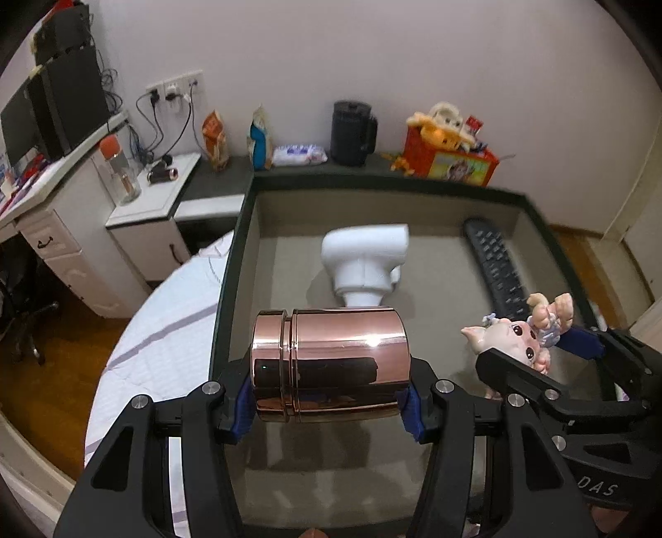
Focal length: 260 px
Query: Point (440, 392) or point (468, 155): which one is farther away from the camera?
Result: Point (468, 155)
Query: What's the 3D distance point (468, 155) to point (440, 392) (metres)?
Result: 0.925 m
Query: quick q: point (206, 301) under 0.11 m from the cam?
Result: Nope
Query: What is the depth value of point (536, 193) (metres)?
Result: 1.137 m
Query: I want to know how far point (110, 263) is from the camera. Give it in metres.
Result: 0.691 m
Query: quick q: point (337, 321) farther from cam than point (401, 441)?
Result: Nope
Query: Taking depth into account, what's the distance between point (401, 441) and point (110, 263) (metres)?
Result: 1.017 m
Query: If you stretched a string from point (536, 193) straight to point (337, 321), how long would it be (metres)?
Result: 1.769 m
